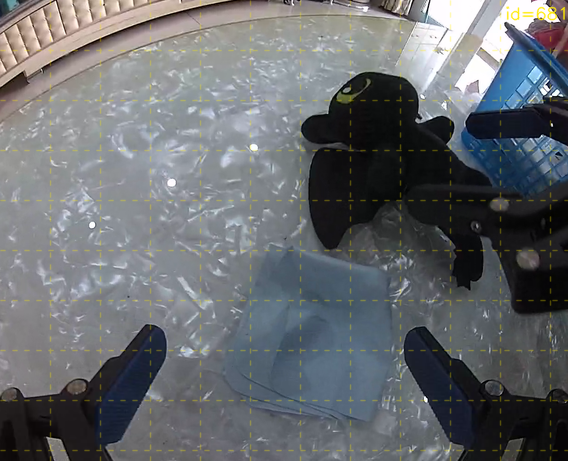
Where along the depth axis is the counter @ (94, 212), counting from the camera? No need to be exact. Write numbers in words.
fifteen centimetres
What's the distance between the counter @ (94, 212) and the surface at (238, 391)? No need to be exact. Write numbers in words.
thirteen centimetres
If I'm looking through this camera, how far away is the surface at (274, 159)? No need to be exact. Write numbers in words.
eighteen centimetres
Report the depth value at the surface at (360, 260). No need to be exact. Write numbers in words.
sixteen centimetres
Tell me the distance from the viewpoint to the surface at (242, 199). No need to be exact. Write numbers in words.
sixteen centimetres
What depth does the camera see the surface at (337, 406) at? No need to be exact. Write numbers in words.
twelve centimetres
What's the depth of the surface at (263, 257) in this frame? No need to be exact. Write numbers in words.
fifteen centimetres
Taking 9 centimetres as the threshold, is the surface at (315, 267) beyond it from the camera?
yes
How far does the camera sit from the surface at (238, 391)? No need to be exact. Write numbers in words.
twelve centimetres
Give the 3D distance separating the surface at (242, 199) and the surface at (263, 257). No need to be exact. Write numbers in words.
four centimetres
